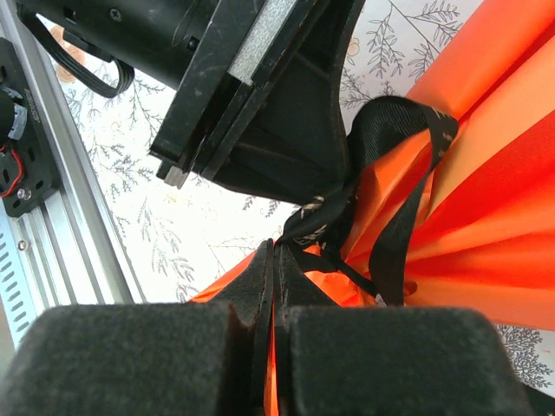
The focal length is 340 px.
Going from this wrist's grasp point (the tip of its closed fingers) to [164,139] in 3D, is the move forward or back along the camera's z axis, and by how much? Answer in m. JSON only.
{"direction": "back", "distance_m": 0.034}

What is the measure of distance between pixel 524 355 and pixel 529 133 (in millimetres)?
139

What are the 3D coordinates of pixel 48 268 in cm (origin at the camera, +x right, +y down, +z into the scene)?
(-22.2, 5.9, 32.6)

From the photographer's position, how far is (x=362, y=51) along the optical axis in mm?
240

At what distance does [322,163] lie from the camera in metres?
0.139

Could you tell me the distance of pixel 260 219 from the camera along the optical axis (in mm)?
254

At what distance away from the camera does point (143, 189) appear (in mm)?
295

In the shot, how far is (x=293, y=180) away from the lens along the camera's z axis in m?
0.145

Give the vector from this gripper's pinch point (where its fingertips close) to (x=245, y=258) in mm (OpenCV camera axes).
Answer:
(-22, 18, 93)

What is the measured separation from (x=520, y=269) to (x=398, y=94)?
0.135 meters

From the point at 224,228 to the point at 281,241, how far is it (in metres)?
0.116

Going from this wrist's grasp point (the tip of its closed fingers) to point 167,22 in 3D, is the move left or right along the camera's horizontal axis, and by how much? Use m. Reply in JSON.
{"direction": "left", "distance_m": 0.032}

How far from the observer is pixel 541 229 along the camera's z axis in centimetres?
13.4

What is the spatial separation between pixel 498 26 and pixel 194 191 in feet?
0.717

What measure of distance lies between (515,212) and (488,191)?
14mm

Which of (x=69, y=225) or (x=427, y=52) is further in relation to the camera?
(x=69, y=225)

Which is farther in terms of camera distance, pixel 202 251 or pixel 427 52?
pixel 202 251

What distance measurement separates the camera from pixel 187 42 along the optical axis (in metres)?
0.107

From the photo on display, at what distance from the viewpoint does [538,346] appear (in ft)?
0.619

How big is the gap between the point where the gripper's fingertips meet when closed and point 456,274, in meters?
0.083

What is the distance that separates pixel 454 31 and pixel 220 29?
0.193m

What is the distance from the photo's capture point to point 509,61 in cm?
13.6

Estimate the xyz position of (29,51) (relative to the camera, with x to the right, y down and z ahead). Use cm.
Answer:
(-27.1, -16.9, 36.7)

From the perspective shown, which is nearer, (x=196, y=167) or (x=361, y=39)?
(x=196, y=167)

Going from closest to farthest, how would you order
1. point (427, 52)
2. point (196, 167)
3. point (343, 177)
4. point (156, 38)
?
point (156, 38)
point (196, 167)
point (343, 177)
point (427, 52)

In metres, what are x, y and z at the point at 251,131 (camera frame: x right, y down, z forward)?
(-0.010, -0.028, 0.125)

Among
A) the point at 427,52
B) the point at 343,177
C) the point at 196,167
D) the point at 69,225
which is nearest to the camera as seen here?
the point at 196,167
